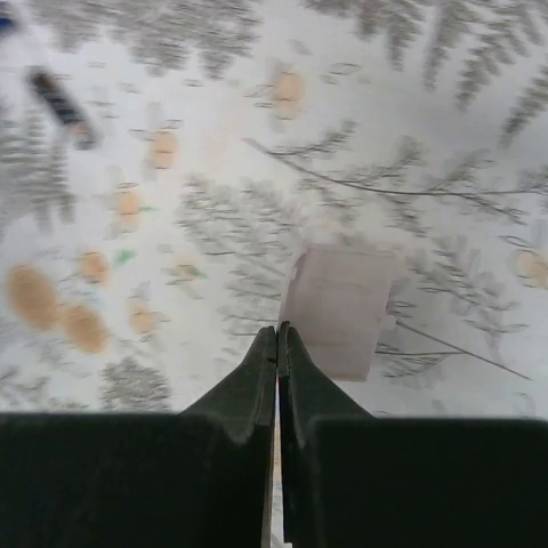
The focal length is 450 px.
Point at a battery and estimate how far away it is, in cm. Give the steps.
Position in the image: (46, 86)
Opposite edges: (33, 68), (91, 146)
Apparent span = √((91 − 33)² + (146 − 68)²) = 97 px
True span ≈ 4.6 cm
Depth = focal length × true span ÷ apparent span = 450 × 4.6 ÷ 97 = 21.3 cm
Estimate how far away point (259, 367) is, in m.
0.106
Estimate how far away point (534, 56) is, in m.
0.133
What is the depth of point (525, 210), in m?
0.146
